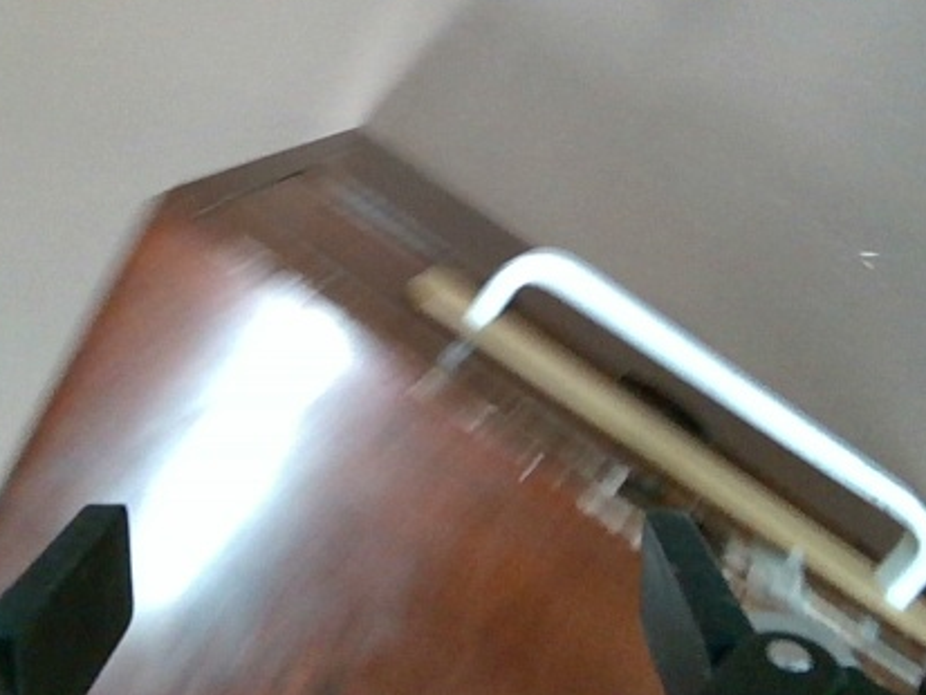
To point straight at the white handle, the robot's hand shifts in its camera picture up.
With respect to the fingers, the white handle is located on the right.
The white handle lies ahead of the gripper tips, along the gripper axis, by 0.112 m.
